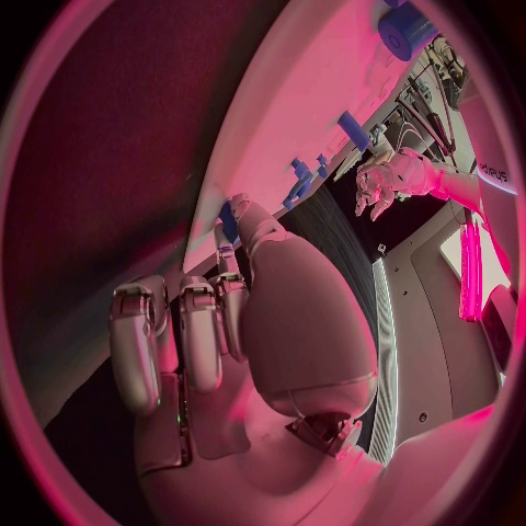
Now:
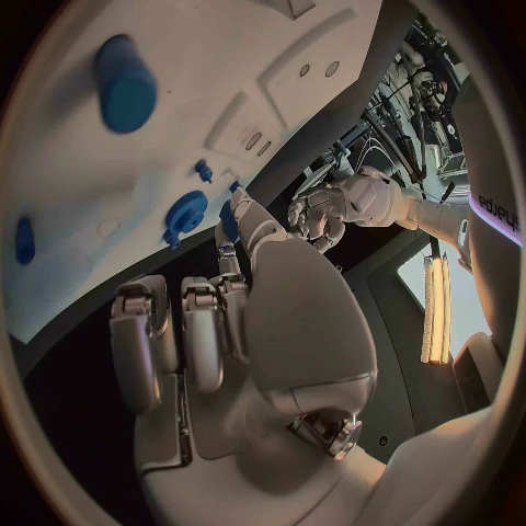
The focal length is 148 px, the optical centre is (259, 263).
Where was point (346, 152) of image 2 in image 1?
[383, 128]
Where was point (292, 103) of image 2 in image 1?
[361, 118]
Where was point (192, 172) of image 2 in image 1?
[314, 159]
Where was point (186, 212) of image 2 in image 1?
[305, 183]
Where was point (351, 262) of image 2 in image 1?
[394, 239]
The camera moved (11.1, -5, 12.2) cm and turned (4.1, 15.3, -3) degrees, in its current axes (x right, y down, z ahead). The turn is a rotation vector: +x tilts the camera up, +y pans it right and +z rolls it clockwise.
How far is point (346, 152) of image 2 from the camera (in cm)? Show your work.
Same point in image 1: (383, 128)
Lens distortion: too large to triangulate
Estimated depth ≈ 105.0 cm
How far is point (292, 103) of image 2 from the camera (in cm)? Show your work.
Same point in image 1: (361, 118)
Lens distortion: too large to triangulate
Estimated depth ≈ 12.9 cm
